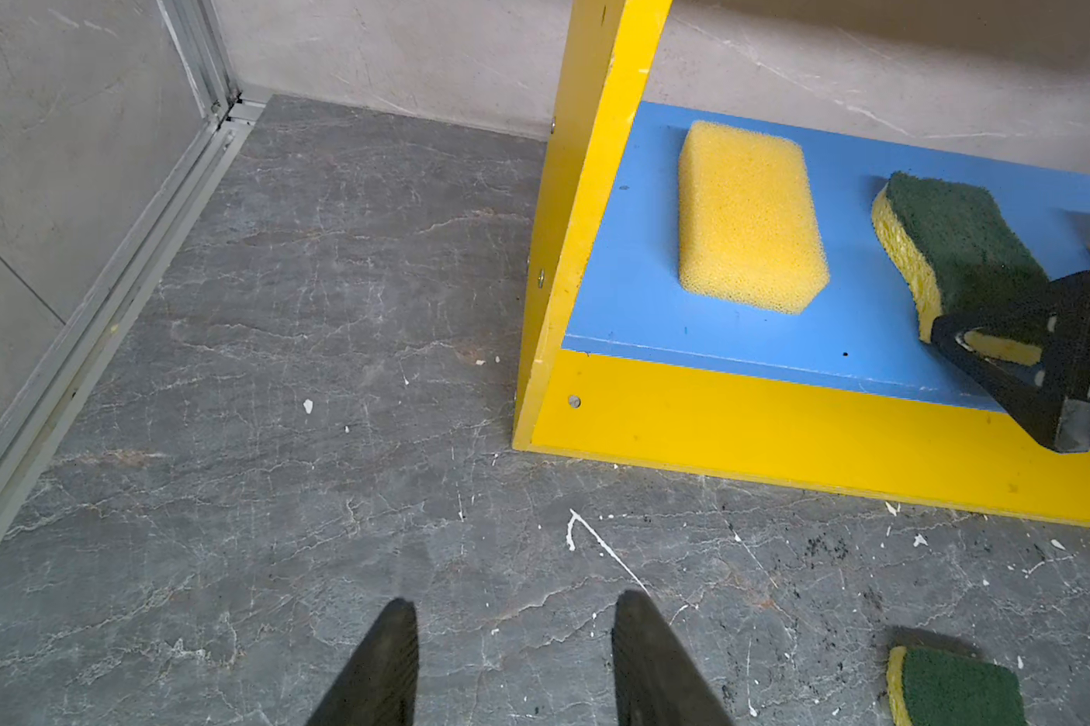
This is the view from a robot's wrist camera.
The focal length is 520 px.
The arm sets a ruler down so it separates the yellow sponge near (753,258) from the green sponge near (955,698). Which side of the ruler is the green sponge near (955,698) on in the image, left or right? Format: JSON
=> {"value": "right"}
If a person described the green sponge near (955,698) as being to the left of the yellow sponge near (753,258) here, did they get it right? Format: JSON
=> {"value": "no"}
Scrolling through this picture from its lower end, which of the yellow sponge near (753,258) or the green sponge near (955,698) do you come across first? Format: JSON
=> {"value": "the green sponge"}
